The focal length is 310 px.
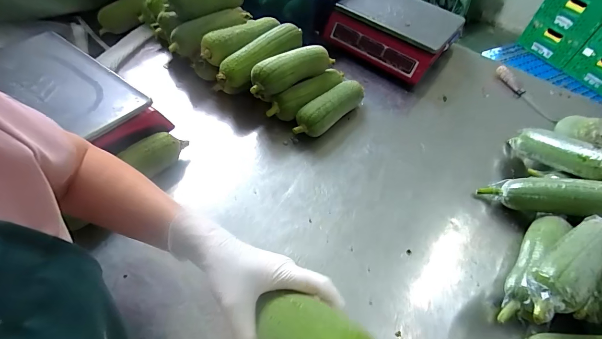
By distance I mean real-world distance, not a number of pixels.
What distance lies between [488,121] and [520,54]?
1.82 m

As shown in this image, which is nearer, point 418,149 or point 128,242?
point 128,242

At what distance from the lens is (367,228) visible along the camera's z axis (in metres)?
0.53

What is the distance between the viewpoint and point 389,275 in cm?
47.6

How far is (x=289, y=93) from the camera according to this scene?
64.0 centimetres

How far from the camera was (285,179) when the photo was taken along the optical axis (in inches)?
22.74

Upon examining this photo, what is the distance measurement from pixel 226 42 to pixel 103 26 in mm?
396

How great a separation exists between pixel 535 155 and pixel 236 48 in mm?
636

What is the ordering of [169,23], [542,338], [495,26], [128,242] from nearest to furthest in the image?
[542,338], [128,242], [169,23], [495,26]

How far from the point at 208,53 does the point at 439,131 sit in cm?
52.7

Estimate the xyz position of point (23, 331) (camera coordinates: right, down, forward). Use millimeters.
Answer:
(-154, 90, 169)

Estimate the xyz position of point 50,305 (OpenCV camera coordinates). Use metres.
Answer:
(-0.157, 0.085, 0.192)

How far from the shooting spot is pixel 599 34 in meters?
1.70

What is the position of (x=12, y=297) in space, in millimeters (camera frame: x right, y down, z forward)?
(-161, 71, 171)

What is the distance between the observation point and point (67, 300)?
0.21 m

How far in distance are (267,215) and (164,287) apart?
18.9 cm

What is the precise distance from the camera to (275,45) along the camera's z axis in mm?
656

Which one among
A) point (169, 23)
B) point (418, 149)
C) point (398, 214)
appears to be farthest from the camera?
point (169, 23)

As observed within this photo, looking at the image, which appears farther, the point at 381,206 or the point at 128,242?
the point at 381,206

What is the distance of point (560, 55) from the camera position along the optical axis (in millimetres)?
1879

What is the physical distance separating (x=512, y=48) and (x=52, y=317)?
2635 millimetres

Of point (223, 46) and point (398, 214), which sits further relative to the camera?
point (223, 46)

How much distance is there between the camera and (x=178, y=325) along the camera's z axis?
414mm
